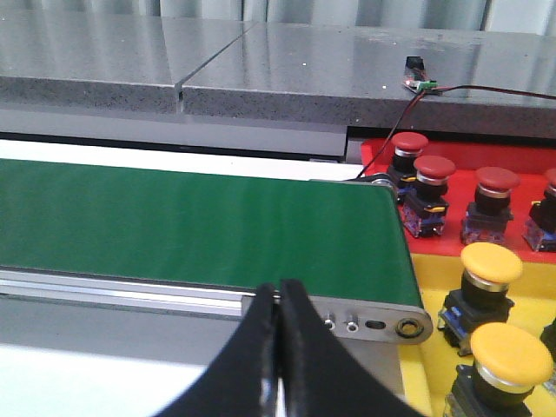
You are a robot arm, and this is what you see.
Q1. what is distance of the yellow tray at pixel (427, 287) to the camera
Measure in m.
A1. 0.368 m

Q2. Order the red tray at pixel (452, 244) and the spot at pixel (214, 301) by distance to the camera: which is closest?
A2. The spot at pixel (214, 301)

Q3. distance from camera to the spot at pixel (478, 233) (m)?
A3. 0.403 m

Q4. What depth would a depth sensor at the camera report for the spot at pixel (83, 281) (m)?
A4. 0.271 m

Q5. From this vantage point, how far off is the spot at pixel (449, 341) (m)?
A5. 0.316 m

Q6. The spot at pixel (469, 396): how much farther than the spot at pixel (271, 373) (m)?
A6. 0.154 m

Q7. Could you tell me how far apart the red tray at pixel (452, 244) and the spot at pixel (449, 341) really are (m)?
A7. 0.129 m

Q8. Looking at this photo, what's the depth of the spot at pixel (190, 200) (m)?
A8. 0.355 m

